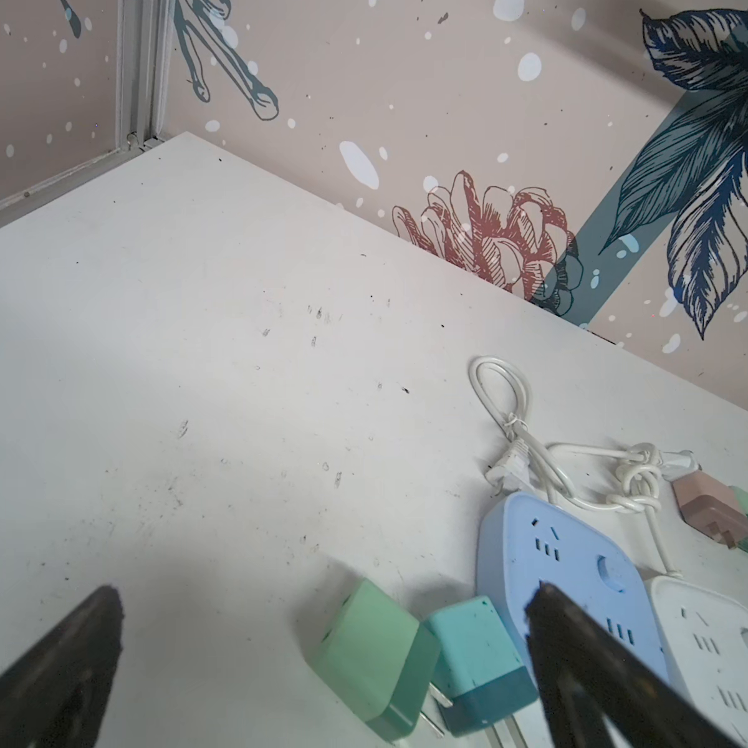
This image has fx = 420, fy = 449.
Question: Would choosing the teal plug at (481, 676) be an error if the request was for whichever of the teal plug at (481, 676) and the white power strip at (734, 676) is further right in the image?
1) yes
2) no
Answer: 1) yes

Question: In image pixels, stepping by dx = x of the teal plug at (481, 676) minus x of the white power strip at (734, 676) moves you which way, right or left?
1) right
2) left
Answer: 2) left

